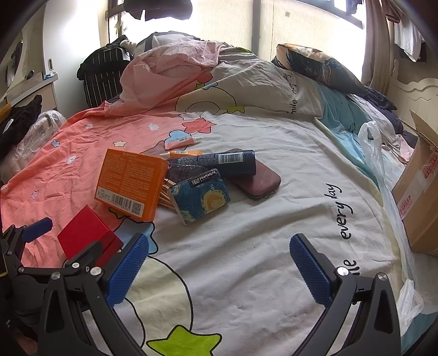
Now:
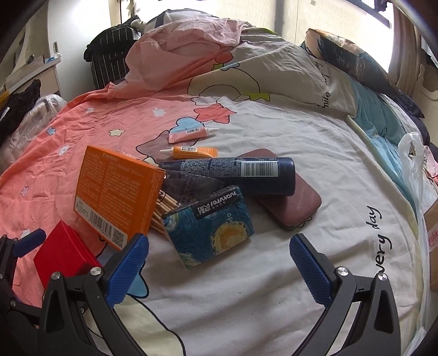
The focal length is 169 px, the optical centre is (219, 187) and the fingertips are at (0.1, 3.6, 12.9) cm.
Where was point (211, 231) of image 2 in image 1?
[201, 196]
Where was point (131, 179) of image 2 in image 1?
[147, 166]
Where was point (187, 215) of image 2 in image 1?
[185, 185]
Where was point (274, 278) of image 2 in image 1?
[247, 228]
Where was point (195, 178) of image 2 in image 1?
[188, 167]
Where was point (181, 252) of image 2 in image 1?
[182, 209]
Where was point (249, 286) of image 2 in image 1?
[230, 232]
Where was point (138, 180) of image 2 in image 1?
[152, 166]
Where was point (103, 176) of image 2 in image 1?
[125, 167]
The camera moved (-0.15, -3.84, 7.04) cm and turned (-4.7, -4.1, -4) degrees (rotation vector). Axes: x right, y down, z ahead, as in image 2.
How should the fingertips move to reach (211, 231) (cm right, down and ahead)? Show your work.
In image 1: (201, 196)
Lens distortion: small
Corrected for the turn = (201, 196) rotated by (4.7, 4.1, 4) degrees = (213, 181)
Disparity in y = 181 − 231 = -50 px
Pixels from centre = 181 − 187 = -6 px
Depth = (focal length × move down − pixels from centre × move ahead) / disparity = (169 × (-3.84) − (-6) × 7.04) / (-50) = (-648.96 − (-42.24)) / (-50) = -606.72 / (-50) = 12.1 cm
Right of the camera ≈ -0.6 cm
Down from the camera ≈ 3.3 cm
Offset = (right, down, depth) − fingertips = (-0.6, 3.3, 12.1) − (0.1, 3.6, 12.9) = (-0.7, -0.3, -0.8) cm
Between the fingers? yes
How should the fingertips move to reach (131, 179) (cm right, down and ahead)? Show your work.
In image 1: (147, 166)
Lens distortion: significant, but it mostly cancels in the depth
Corrected for the turn = (147, 166) rotated by (4.7, 4.1, 4) degrees = (162, 148)
Disparity in x = 162 − 131 = 31 px
Pixels from centre = 162 − 219 = -57 px
Depth = (focal length × move right − pixels from centre × move ahead) / disparity = (169 × (-0.15) − (-57) × 7.04) / 31 = (-25.35 − (-401.28)) / 31 = 375.93 / 31 = 12.1 cm
Right of the camera ≈ -7.0 cm
Down from the camera ≈ -0.7 cm
Offset = (right, down, depth) − fingertips = (-7.0, -0.7, 12.1) − (0.1, 3.6, 12.9) = (-7.1, -4.3, -0.8) cm
Between the fingers? no
